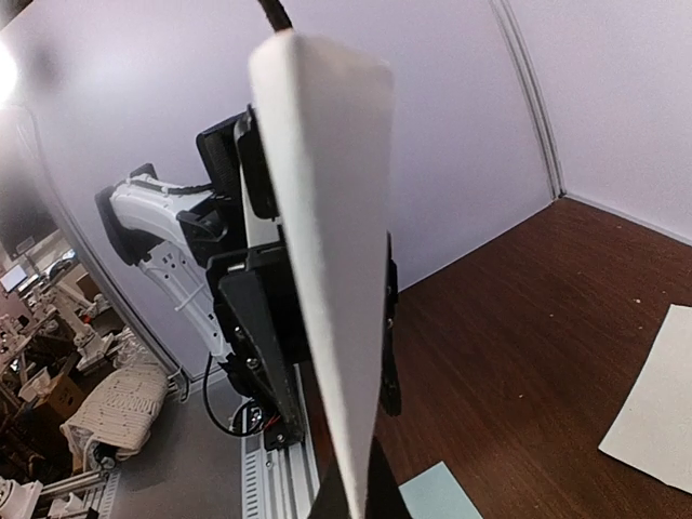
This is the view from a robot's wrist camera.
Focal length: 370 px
camera range to point 235,75: 582 mm
range to point 488,182: 774 mm
point 411,258 → point 644,95 length: 570 mm
distance from camera to point 427,336: 597 mm
distance from camera to point 411,258: 781 mm
deeper object, point 644,95 vs point 170,318: point 170,318
distance from point 235,75 to point 488,182: 573 mm
